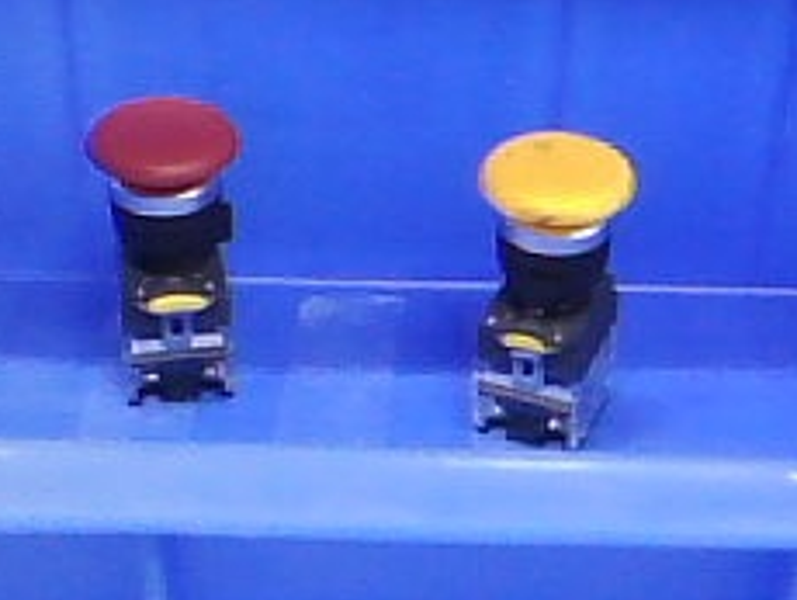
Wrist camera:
Is the yellow button at (556, 182) wider than a width of 7 cm?
[a] Yes
[b] No

b

Is the red button at (164, 143) more than 2.3 cm wide?
[a] Yes
[b] No

a

Would a person carrying the red button at (164, 143) over to the yellow button at (556, 182) have to move it toward the right or the left side of the photo?
[a] right
[b] left

a

